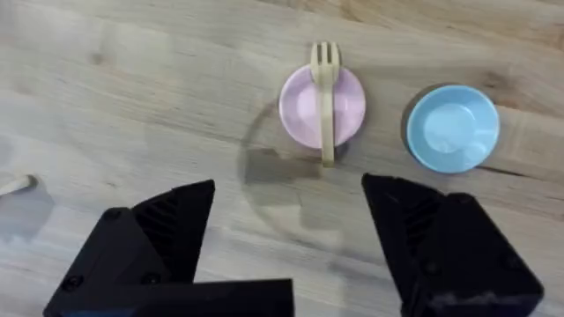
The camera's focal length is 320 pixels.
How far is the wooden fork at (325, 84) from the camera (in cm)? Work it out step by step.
Real span: about 11.6 cm
Edges: (325, 41), (325, 166)
Span in the image = 166 - 41 = 125 px
Distance from the camera = focal length * real span / span in the image = 320 * 11.6 / 125 = 29.7 cm
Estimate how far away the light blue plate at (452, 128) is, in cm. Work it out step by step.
Real span: about 8.1 cm
Edges: (450, 84), (450, 173)
Span in the image = 173 - 84 = 89 px
Distance from the camera = focal length * real span / span in the image = 320 * 8.1 / 89 = 29.1 cm
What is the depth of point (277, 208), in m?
0.33
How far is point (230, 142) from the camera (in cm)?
32.3
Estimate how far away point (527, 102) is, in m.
0.29
